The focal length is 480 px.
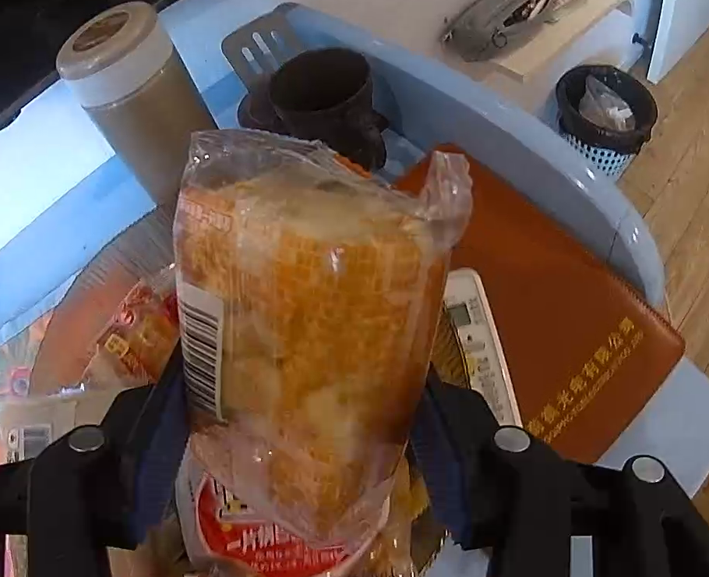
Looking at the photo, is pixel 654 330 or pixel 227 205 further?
pixel 654 330

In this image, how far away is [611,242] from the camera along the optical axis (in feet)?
0.911

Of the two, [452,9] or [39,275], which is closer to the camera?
[39,275]

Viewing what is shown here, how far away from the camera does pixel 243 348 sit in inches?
3.67

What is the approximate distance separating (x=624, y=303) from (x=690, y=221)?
3.844 feet

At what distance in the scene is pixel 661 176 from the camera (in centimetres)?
119.5

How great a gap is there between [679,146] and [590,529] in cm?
159.8

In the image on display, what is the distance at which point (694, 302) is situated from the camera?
1022 millimetres

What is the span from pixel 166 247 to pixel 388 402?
0.820ft

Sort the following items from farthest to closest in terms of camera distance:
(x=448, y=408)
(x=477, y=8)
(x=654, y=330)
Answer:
(x=477, y=8) > (x=654, y=330) > (x=448, y=408)

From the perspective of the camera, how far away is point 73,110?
0.404m

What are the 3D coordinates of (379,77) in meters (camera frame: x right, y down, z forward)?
(0.024, -0.170, 0.366)

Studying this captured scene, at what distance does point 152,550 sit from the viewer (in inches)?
7.88

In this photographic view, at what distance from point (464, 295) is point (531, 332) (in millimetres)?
48

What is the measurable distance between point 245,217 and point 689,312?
1285 millimetres

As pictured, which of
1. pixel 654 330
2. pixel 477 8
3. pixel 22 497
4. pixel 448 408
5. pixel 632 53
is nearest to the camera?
pixel 22 497

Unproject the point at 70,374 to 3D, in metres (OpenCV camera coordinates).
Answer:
(-0.190, 0.064, 0.283)

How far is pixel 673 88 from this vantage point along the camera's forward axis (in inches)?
52.48

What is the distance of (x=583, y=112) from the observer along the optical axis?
3.617 ft

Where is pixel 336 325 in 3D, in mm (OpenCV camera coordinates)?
(-3, 7, 86)

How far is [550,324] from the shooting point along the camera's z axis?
11.01 inches

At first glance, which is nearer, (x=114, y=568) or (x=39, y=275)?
(x=114, y=568)

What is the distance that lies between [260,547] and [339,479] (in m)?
0.089
